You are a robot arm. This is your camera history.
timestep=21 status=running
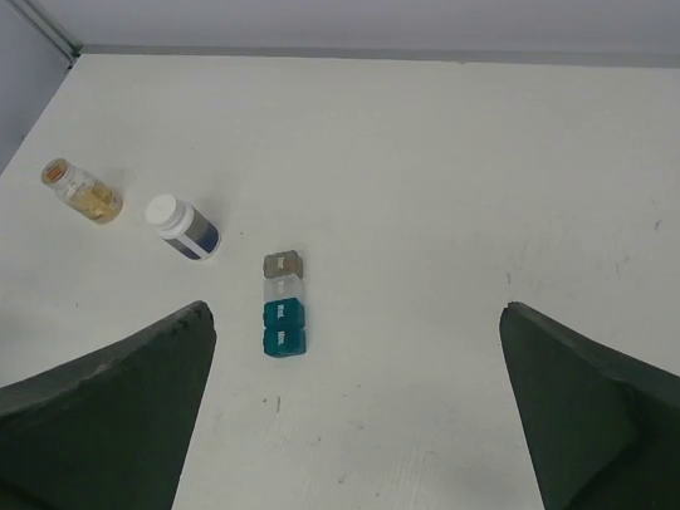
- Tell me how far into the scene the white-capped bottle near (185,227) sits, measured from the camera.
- About 556 mm from the camera.
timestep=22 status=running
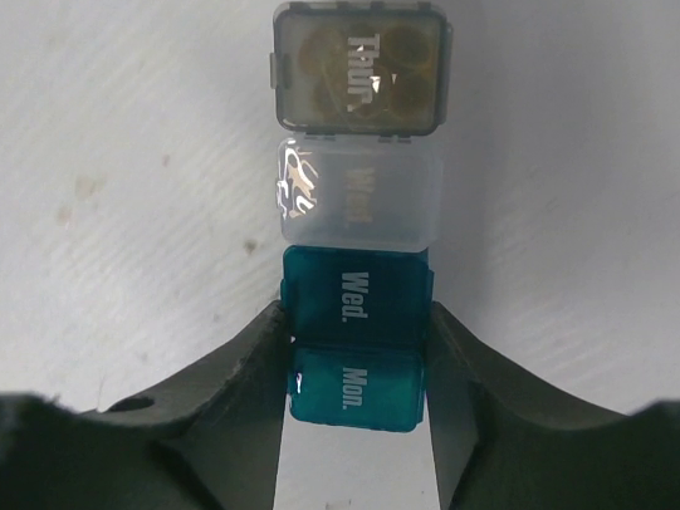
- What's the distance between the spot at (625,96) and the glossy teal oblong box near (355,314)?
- I'd say 92 mm.
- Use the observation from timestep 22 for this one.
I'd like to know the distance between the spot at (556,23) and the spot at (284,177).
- About 79 mm.
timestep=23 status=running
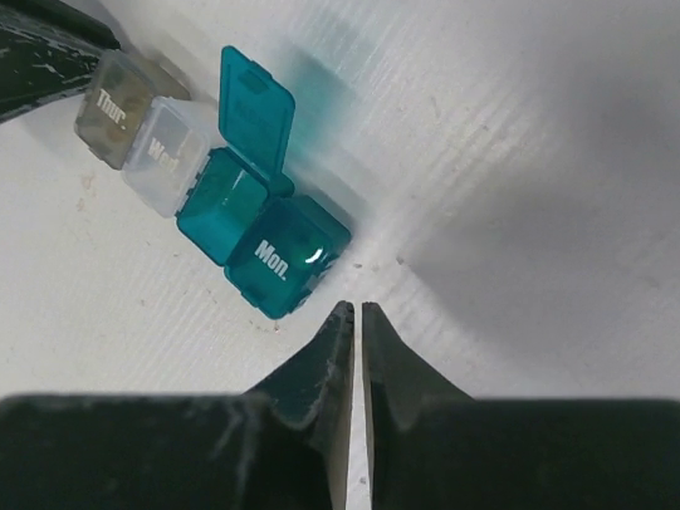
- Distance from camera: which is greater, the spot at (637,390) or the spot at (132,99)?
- That's the spot at (132,99).
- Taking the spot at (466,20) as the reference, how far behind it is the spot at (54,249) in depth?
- Around 99 mm, I think.
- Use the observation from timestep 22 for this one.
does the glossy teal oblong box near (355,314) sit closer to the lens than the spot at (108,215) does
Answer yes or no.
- yes
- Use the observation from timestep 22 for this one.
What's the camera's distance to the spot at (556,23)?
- The depth is 121 mm.
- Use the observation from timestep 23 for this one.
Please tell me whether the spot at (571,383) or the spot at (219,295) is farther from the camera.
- The spot at (219,295) is deeper.
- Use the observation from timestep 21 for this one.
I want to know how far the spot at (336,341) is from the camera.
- Roughly 509 mm from the viewpoint.
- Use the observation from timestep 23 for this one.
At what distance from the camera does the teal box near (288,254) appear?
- Estimated at 168 mm.
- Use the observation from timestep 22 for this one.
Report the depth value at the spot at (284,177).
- It's 125 mm away.
